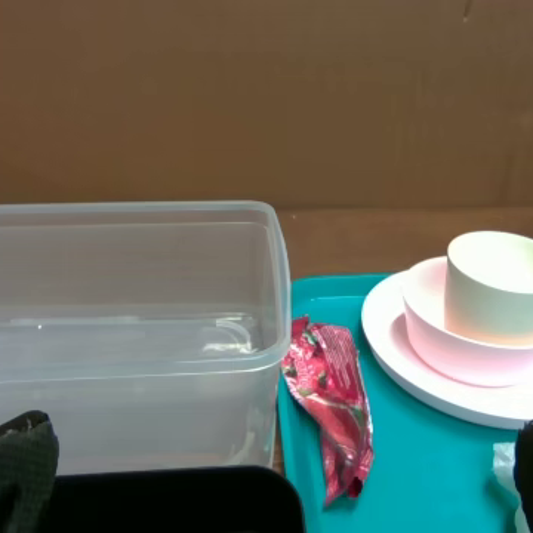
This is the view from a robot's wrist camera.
* **distance, fingertips to the pink bowl located at (480, 363):** 249 millimeters
* **distance, fingertips to the white cup located at (510, 273):** 268 millimeters
